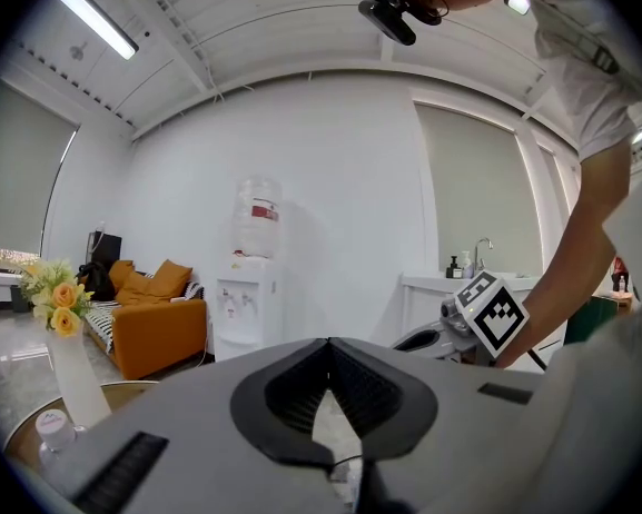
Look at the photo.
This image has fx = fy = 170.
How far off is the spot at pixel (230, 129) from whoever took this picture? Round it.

132 cm

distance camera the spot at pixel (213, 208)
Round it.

123 cm

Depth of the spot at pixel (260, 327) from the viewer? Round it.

76 cm

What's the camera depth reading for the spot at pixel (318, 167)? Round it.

113 cm

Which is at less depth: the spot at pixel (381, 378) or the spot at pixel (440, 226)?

the spot at pixel (381, 378)

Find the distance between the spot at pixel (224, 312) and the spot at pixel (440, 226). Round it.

152 cm

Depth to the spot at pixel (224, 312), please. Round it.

81 cm

